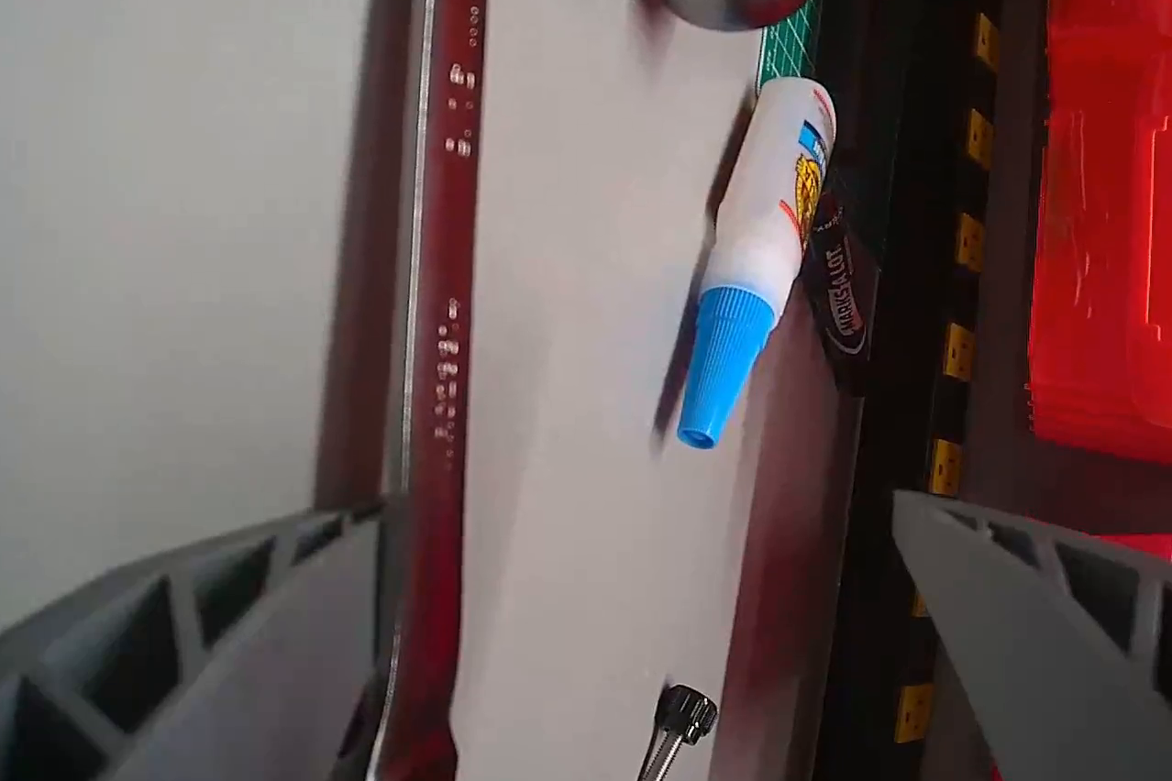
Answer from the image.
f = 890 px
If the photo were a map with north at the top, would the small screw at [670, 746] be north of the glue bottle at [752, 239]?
no

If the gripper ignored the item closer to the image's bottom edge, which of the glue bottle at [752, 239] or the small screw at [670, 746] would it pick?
the glue bottle

